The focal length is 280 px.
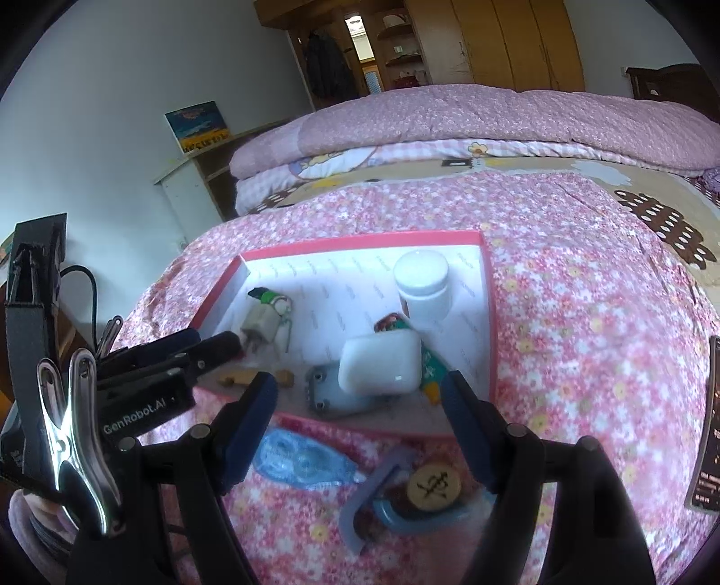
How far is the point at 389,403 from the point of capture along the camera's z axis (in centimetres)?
17.8

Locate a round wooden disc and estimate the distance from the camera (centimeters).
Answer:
[434, 485], 12.7 centimeters

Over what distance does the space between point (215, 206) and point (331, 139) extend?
90.5 cm

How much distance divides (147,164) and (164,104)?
0.47 meters

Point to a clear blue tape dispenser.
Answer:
(301, 463)

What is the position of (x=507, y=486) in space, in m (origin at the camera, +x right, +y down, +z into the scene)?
(0.036, 0.046, 0.050)

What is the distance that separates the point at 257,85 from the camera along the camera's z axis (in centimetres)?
186.8

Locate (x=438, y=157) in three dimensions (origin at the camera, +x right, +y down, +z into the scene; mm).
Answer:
(200, -371, 621)

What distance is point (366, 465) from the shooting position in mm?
155

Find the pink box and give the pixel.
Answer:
(488, 315)

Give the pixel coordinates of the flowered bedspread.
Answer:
(584, 324)

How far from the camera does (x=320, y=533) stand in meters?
0.13

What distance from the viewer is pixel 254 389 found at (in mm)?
94

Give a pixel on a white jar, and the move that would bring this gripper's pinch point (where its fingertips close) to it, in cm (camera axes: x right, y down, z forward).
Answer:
[422,283], offset (4.1, -5.0, 5.7)

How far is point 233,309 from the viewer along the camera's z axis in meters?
0.30

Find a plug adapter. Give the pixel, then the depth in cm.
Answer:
(260,321), 23.5 cm

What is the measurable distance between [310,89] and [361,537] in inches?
148.12

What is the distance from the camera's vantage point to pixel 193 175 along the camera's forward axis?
1.13m

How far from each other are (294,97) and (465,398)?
3419mm

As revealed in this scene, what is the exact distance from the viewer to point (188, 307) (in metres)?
0.34

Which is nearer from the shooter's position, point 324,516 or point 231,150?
point 324,516

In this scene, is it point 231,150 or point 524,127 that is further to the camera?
point 231,150
